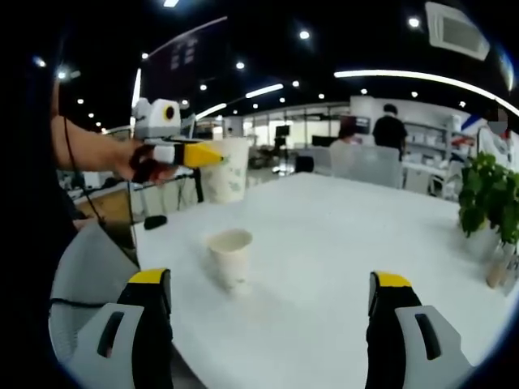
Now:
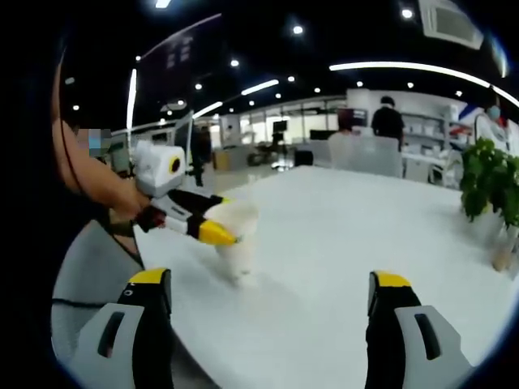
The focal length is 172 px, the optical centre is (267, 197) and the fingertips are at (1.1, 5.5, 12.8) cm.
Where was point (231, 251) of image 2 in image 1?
[226, 260]
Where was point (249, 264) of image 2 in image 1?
[245, 272]
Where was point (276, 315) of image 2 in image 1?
[270, 322]
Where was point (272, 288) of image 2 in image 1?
[269, 295]
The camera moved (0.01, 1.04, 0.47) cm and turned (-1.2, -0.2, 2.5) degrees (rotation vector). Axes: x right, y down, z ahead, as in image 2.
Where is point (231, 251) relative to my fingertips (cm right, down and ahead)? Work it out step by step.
In image 1: (226, 260)
Lens distortion: small
With the camera's turn undone = (226, 260) rotated by (1.2, 0.2, -2.5) degrees = (230, 258)
Disparity in y = 258 − 251 = 7 px, too small to triangulate
Depth by eye ≈ 23.4 cm
Right of the camera ≈ -5.2 cm
Down from the camera ≈ 7.8 cm
Offset = (right, down, depth) − fingertips = (-5.2, 7.8, 23.4) − (1.1, 5.5, 12.8) = (-6.3, 2.3, 10.6) cm
Between the fingers? no
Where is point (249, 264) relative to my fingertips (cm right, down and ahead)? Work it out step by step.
In image 1: (245, 272)
Lens distortion: small
With the camera's turn undone = (245, 272) rotated by (1.2, 0.2, -2.5) degrees = (249, 269)
Disparity in y = 269 − 264 = 5 px, too small to triangulate
Depth by eye ≈ 25.6 cm
Right of the camera ≈ -2.8 cm
Down from the camera ≈ 10.6 cm
Offset = (right, down, depth) − fingertips = (-2.8, 10.6, 25.6) − (1.1, 5.5, 12.8) = (-3.9, 5.1, 12.8) cm
Between the fingers? no
